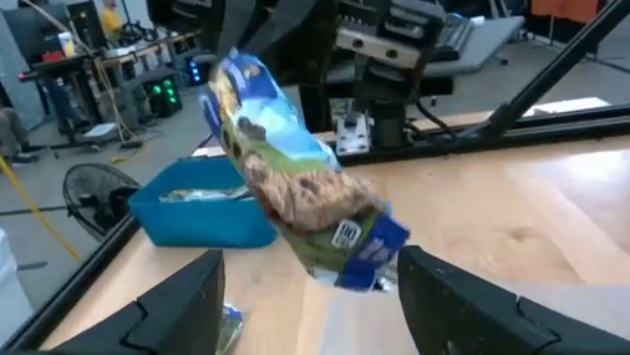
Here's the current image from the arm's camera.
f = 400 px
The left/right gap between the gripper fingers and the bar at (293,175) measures 3 mm left.
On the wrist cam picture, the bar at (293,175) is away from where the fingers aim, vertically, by 17 mm up.
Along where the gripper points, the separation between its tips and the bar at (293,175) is 22 mm.
